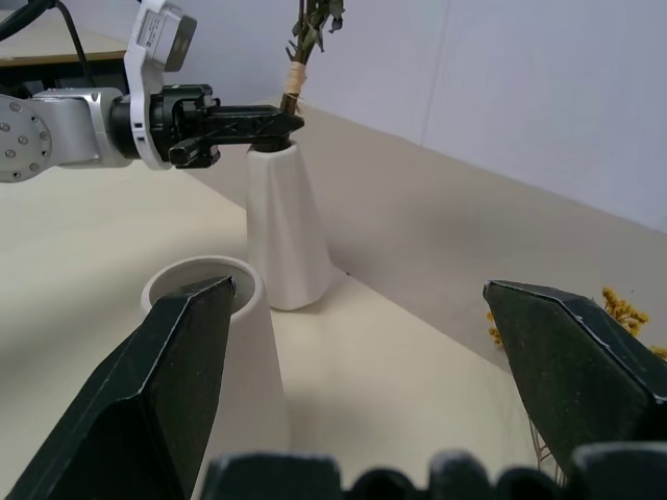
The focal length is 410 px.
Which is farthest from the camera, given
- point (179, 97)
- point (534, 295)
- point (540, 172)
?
point (540, 172)

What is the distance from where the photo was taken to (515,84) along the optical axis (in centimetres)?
60.8

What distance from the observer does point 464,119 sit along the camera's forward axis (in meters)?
0.682

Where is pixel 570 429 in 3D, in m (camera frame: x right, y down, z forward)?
(0.043, 0.031, 0.072)

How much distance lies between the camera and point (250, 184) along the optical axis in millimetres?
332

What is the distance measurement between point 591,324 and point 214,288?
0.073 metres

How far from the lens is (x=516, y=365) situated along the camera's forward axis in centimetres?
8.9

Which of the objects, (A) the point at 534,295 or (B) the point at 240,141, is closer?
(A) the point at 534,295

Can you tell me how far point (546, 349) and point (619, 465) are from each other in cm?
3.2

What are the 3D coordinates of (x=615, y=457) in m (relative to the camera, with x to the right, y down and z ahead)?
(0.035, 0.025, 0.049)

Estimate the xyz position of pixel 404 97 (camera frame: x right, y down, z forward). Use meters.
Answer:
(0.139, -0.281, 0.744)

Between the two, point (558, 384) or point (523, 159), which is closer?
point (558, 384)

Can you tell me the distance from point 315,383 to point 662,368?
0.289 m

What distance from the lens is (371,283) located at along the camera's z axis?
0.431m

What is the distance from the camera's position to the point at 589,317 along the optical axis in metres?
0.071

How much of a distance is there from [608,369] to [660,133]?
0.605 meters

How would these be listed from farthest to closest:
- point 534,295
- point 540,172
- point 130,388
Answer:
point 540,172 → point 534,295 → point 130,388

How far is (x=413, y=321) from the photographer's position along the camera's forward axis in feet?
1.299

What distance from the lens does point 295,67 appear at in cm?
29.5

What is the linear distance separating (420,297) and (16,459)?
0.350m

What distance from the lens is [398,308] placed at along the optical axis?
1.339 feet

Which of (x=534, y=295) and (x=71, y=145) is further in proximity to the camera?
(x=71, y=145)
